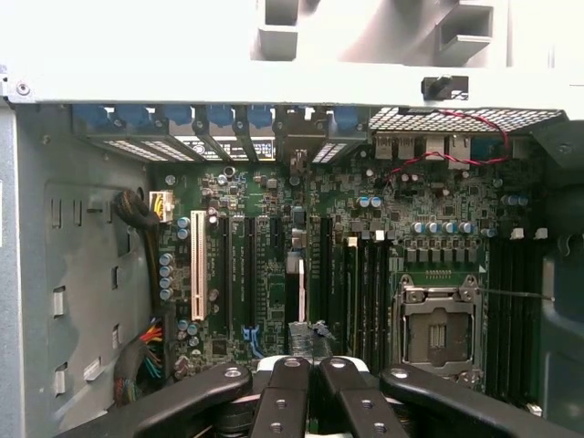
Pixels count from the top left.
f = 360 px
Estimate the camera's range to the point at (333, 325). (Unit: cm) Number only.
29.5
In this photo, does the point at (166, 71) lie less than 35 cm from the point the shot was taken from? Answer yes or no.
yes
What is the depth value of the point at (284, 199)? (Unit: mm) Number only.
293
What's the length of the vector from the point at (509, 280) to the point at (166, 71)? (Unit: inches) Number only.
12.0
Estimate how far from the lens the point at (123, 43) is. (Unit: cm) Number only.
29.5
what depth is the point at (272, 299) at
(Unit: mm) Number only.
295
